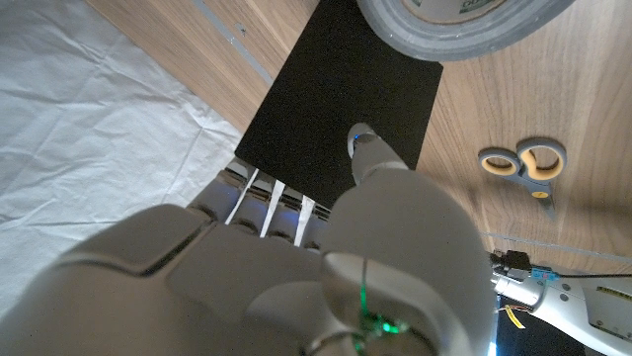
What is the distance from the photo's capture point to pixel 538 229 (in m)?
0.426

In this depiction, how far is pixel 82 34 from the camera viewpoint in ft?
1.282

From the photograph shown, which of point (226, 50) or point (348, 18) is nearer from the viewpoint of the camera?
point (348, 18)

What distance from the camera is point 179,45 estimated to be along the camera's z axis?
39.4 cm

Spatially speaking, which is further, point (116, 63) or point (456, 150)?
point (116, 63)

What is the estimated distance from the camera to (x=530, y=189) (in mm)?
323

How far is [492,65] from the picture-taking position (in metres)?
0.216

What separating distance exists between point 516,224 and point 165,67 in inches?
31.29

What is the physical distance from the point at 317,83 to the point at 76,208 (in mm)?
508

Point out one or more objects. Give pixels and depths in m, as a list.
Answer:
- black cover [341, 110]: 0.159 m

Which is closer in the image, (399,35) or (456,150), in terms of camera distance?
(399,35)

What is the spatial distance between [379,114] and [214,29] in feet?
0.978

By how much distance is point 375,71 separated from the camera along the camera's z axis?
0.576 ft

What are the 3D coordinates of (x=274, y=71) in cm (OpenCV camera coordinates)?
(-6.0, -16.5, 35.1)

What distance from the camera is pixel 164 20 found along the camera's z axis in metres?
0.352

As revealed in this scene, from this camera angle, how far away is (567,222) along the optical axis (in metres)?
0.373

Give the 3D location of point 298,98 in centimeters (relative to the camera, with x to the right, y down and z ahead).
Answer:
(-0.9, -5.3, 14.8)

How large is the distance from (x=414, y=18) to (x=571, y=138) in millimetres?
237
